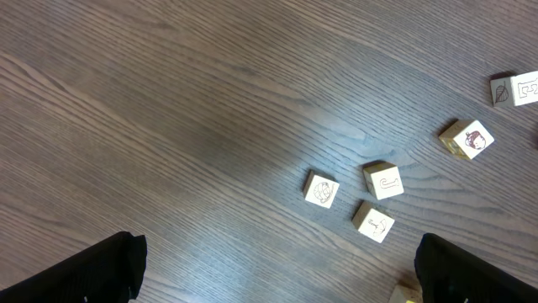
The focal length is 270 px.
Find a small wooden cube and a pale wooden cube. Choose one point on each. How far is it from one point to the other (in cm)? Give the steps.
Small wooden cube: pixel (382, 173), depth ≈ 28.9 cm
Pale wooden cube: pixel (514, 89), depth ≈ 27.2 cm
Offset across the image ≈ 15.3 cm
Depth offset = 28.9 − 27.2 = 1.7 cm
Total distance = √(offset across the image² + depth offset²) = √(15.3² + 1.7²) = 15.4 cm
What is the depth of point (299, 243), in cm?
33.5
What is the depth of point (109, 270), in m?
0.080
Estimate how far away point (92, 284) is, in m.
0.073
